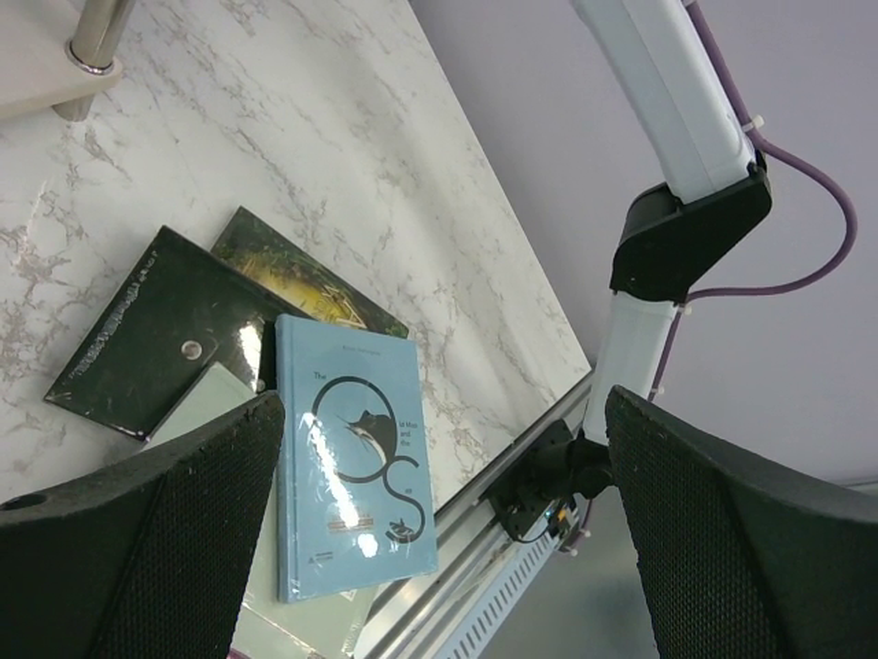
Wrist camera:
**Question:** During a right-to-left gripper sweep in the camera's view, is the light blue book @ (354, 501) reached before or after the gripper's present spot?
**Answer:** After.

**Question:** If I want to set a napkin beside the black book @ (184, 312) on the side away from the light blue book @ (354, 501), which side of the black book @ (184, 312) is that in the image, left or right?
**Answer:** Left.

